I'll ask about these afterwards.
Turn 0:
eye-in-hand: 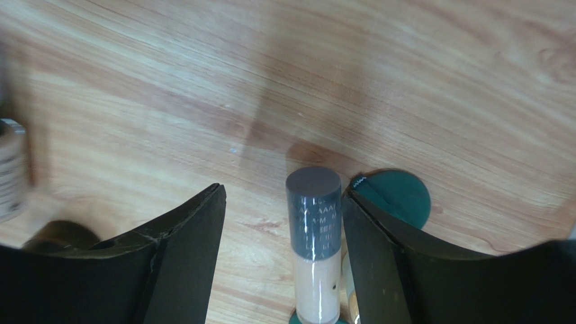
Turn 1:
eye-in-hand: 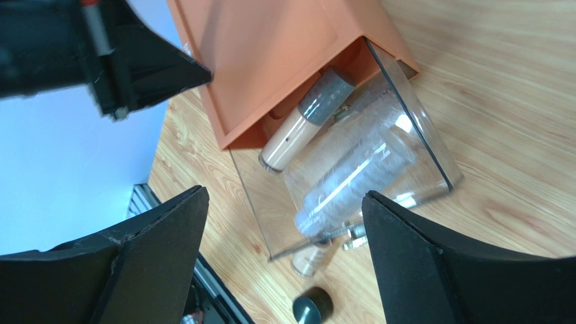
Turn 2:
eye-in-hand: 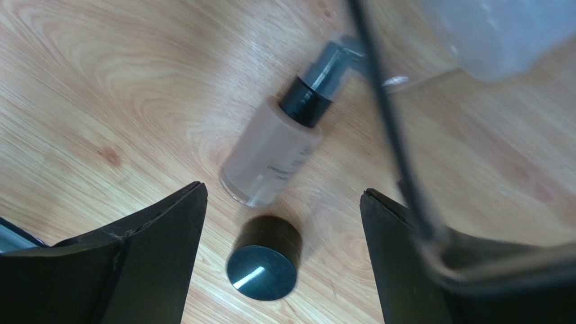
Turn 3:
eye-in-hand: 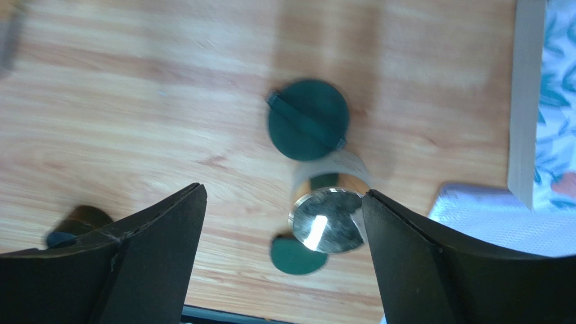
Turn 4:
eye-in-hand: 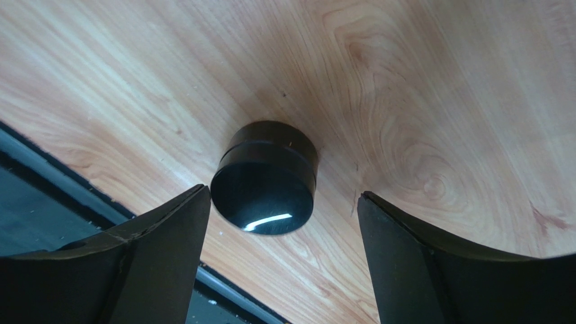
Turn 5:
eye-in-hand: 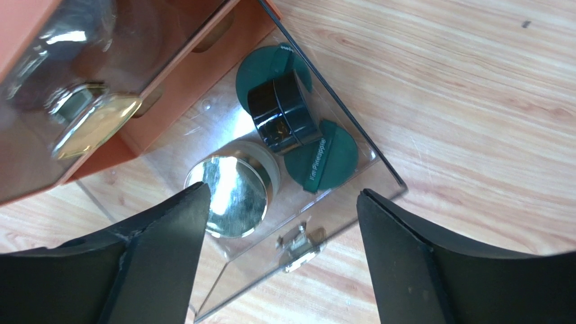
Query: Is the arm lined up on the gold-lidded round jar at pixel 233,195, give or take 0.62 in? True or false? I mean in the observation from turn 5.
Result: false
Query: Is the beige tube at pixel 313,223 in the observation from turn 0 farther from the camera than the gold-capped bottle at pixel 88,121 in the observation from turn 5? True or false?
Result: true
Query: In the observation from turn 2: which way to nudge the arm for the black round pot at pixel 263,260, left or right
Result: left
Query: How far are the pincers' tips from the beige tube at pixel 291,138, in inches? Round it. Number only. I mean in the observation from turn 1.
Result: 5
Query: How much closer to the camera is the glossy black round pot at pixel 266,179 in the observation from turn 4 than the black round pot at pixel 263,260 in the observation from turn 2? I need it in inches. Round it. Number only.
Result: 2
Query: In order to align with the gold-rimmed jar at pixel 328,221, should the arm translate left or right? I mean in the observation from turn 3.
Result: right
